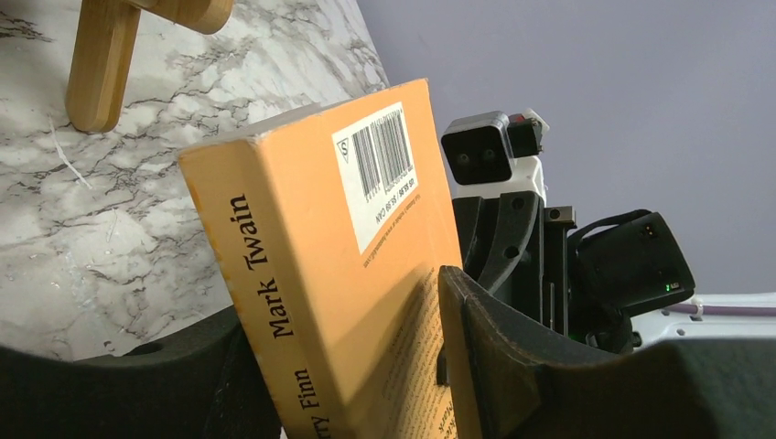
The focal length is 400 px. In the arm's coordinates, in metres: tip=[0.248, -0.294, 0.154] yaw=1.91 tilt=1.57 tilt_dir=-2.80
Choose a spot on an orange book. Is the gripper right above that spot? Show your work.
Orange book: at (318, 189)
Where the gripper would land: (372, 273)
Error right in the picture ≈ -0.059 m
Error up in the picture ≈ -0.019 m (measured in the arm's xy plane; from this camera angle, the point appears above the landing spot)
Picture right, in the arm's axes = (cos(yaw), sin(yaw)) = (cos(1.91), sin(1.91)) = (-0.333, 0.943)
Picture up, in the arm's axes = (-sin(yaw), cos(yaw)) = (-0.943, -0.333)
Move = error right * picture right + error up * picture up = -0.059 * (-0.333, 0.943) + (-0.019) * (-0.943, -0.333) = (0.038, -0.049) m
Goal = tip + move = (0.248, -0.294) + (0.038, -0.049) = (0.286, -0.343) m
Distance to move = sqrt(0.038^2 + (-0.049)^2) = 0.062 m
Lined up (within 0.02 m)? 0.062 >= 0.02, so no
